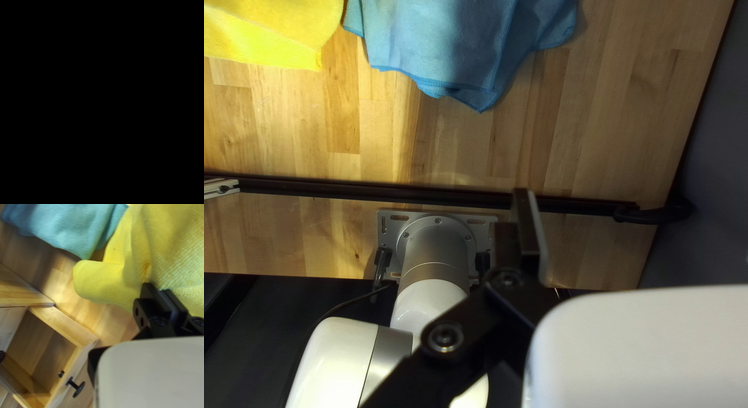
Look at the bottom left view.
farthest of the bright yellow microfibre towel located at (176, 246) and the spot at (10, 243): the spot at (10, 243)
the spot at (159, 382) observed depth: 66 mm
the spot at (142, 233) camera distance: 139 mm
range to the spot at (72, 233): 325 mm
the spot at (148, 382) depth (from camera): 66 mm
